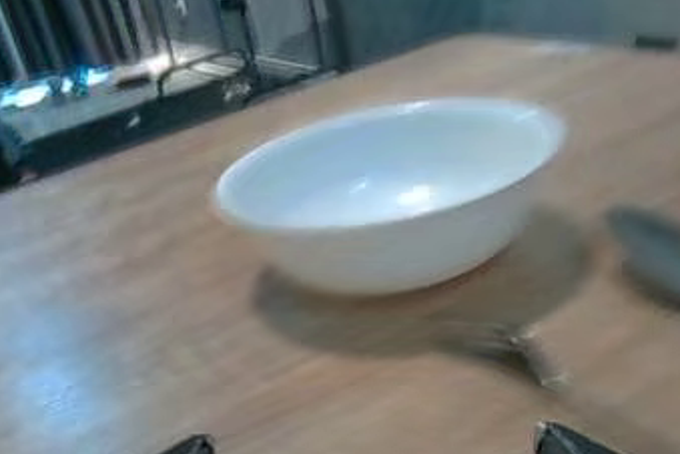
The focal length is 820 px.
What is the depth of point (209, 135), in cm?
62.6
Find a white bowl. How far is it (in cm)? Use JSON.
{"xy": [388, 197], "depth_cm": 40.0}
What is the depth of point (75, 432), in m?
0.309
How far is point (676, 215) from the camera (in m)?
0.347
